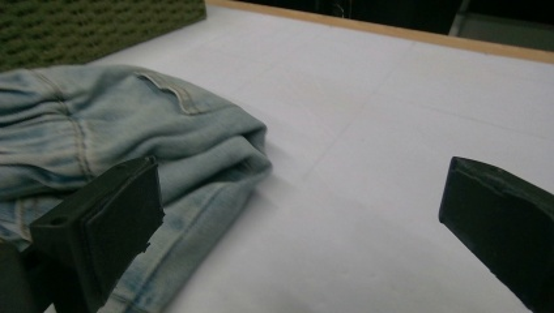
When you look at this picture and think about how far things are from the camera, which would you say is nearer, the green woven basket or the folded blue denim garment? Measured from the camera, the closer of the green woven basket and the folded blue denim garment is the folded blue denim garment.
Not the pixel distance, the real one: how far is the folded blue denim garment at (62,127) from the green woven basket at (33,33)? The straight-line distance between the folded blue denim garment at (62,127) and the green woven basket at (33,33) is 215 millimetres.
